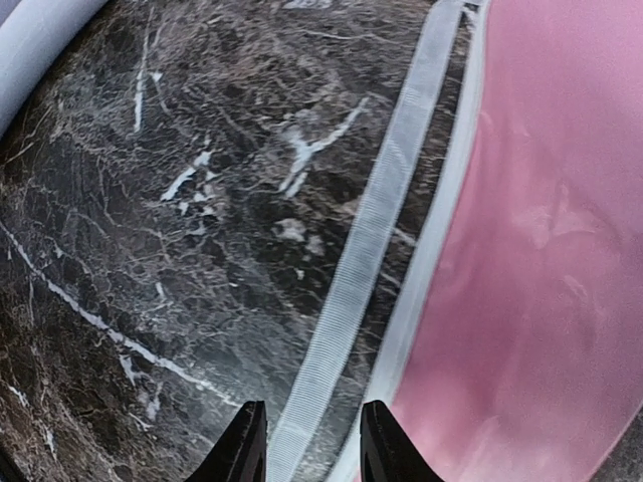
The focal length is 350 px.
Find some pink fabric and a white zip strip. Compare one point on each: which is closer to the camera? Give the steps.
Pink fabric: pixel (520, 389), depth ~ 13.8 cm
White zip strip: pixel (385, 193), depth ~ 16.8 cm
Depths: 13.8 < 16.8
Closer: pink fabric
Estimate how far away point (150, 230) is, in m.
0.186
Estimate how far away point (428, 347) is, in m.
0.151
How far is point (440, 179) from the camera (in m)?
0.165
